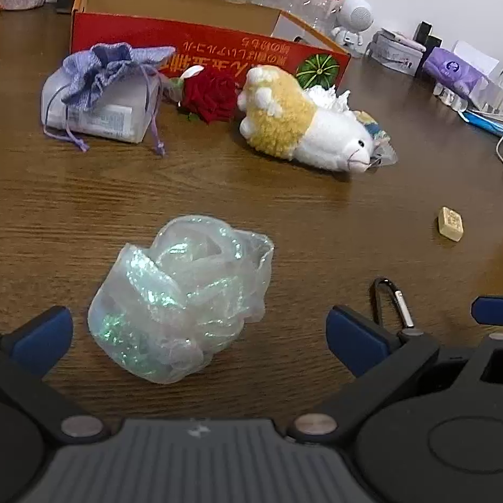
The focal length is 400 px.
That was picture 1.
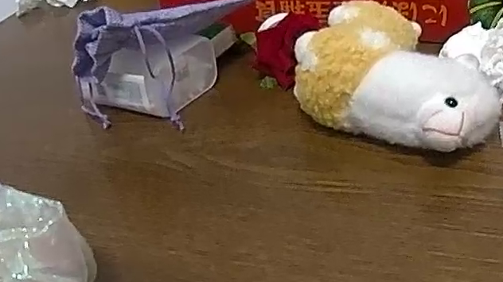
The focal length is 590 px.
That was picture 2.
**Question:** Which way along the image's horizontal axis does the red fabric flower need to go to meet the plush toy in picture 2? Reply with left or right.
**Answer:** right

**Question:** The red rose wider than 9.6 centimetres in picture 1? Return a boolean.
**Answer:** false

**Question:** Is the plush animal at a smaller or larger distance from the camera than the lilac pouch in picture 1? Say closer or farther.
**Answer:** closer

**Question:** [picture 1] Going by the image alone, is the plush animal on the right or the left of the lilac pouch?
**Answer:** left

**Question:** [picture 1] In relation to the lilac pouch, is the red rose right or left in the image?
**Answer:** left

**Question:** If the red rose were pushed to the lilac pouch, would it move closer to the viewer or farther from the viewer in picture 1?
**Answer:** farther

